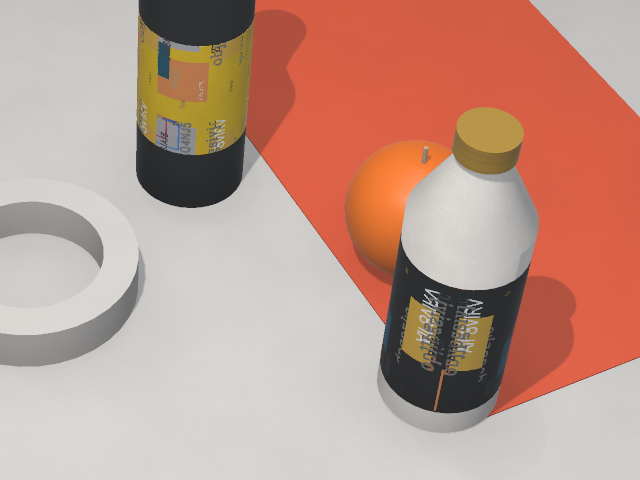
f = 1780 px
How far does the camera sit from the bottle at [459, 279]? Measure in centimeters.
80.8 centimetres.
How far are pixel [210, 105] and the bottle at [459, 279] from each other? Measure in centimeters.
19.4 centimetres.
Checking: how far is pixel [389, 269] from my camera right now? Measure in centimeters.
93.1 centimetres.
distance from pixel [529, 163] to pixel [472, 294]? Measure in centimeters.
23.3 centimetres.
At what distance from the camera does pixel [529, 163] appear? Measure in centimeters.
103.1 centimetres.
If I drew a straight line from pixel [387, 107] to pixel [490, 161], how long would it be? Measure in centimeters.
28.3 centimetres.
